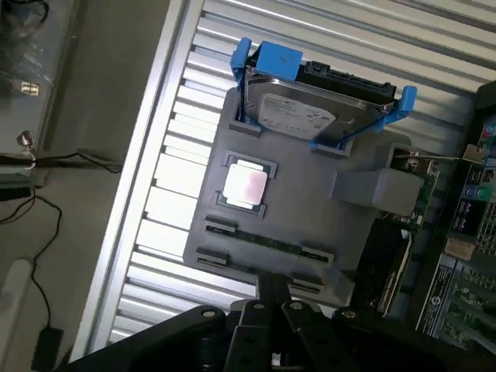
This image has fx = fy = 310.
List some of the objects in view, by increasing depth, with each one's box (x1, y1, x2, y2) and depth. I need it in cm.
- gray plastic block: [331, 168, 422, 216]; 20.8 cm
- gray plastic block: [184, 90, 409, 307]; 34.6 cm
- black power adapter: [31, 326, 64, 372]; 122.4 cm

